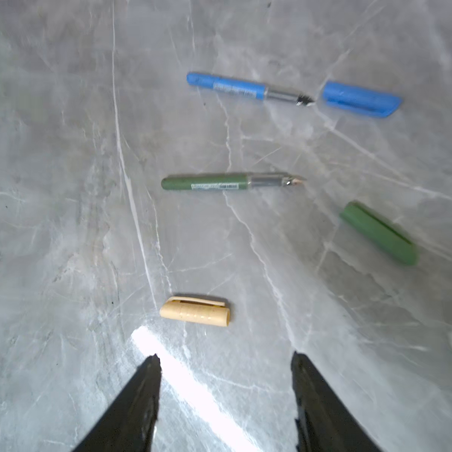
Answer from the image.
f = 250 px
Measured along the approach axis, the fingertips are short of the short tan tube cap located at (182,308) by 9.6cm.
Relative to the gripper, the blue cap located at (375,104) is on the right.
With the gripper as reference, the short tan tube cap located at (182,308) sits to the left.
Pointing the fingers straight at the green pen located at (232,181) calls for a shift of 0.7cm right and 2.2cm up.
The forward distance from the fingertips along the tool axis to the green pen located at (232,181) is 14.7cm.
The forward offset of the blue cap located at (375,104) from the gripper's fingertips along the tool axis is 15.8cm.
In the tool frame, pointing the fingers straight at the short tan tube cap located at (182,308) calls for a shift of 3.4cm left and 6.3cm down.
